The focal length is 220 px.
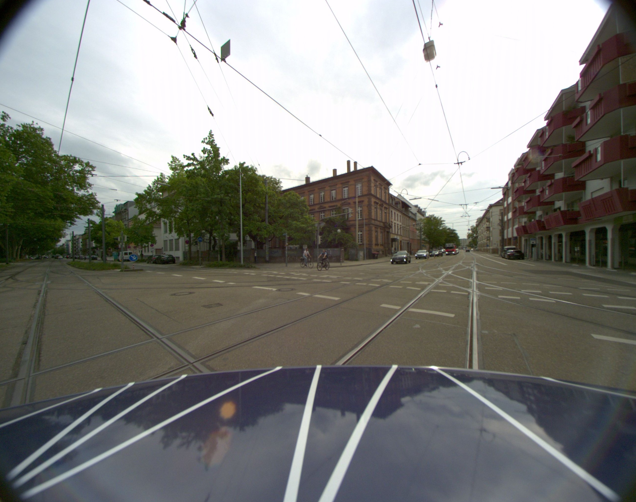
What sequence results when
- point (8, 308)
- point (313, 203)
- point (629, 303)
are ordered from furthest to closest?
point (313, 203), point (8, 308), point (629, 303)

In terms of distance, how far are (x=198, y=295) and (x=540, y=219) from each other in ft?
111

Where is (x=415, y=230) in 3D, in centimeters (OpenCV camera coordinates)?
(3153, -667, 7251)

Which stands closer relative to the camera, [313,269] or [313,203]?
[313,269]

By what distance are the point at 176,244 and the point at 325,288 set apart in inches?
1771

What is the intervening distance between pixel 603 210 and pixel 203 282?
23.7 meters

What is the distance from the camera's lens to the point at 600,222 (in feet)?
52.8

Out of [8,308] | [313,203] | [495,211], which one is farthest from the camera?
[495,211]

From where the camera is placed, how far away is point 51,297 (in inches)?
350

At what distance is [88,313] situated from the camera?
6296 millimetres

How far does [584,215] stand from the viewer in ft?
50.5

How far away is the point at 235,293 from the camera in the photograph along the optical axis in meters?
8.86

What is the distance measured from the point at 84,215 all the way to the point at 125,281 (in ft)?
129

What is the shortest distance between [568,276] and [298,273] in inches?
606

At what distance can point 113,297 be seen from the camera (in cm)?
856

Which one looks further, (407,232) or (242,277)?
(407,232)

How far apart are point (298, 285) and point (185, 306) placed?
503 cm

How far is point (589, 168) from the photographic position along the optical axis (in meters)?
13.9

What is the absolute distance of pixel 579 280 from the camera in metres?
10.2

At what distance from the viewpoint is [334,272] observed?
15.0 metres

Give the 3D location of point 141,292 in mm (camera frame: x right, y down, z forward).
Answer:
(-7397, 1753, 9437)

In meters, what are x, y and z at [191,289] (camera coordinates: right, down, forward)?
(-5.58, 1.71, 9.98)

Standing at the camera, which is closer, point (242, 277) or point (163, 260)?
point (242, 277)
